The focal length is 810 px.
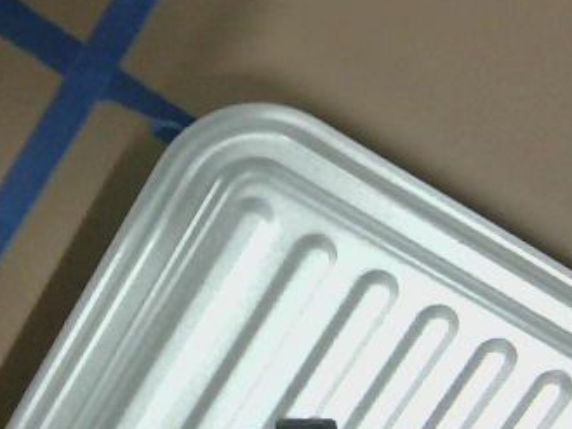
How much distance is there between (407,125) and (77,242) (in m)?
0.099

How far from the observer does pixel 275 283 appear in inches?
9.27

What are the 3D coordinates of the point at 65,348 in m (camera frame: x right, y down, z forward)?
(-0.064, 0.039, 0.232)

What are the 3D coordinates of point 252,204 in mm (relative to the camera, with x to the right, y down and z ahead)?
(-9, -3, 228)

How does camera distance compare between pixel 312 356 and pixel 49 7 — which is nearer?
pixel 49 7

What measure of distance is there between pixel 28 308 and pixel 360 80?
0.115 meters

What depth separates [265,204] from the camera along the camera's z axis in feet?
0.748

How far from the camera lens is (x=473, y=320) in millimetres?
245

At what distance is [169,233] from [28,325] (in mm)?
50

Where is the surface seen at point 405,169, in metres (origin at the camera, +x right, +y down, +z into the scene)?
(0.034, -0.013, 0.234)

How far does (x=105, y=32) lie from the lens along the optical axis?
216mm

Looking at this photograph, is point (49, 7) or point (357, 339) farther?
point (357, 339)

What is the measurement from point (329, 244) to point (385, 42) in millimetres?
59

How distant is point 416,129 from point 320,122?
28 millimetres

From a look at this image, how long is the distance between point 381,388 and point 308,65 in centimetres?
9.9

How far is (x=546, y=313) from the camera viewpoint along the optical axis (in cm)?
24.7

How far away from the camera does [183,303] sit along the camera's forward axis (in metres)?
0.234

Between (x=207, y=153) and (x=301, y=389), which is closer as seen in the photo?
(x=207, y=153)

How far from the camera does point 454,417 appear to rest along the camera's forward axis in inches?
9.93

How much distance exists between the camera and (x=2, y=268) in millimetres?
227

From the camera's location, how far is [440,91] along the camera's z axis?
0.230 m
